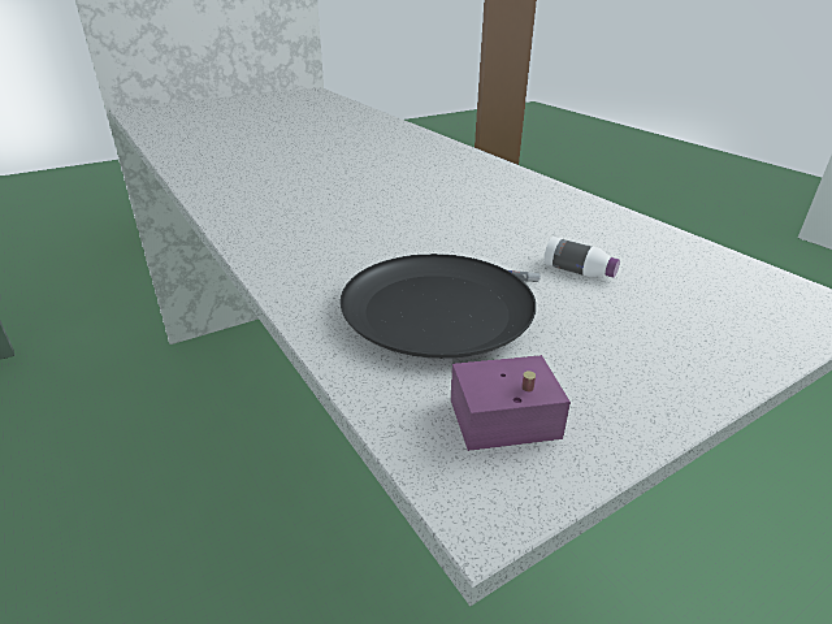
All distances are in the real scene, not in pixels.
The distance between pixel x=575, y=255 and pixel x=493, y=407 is 404 millimeters.
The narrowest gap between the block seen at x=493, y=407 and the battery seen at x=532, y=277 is 257 millimeters.
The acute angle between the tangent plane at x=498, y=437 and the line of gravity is 0°.
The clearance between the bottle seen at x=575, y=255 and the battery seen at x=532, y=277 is 38 millimeters.
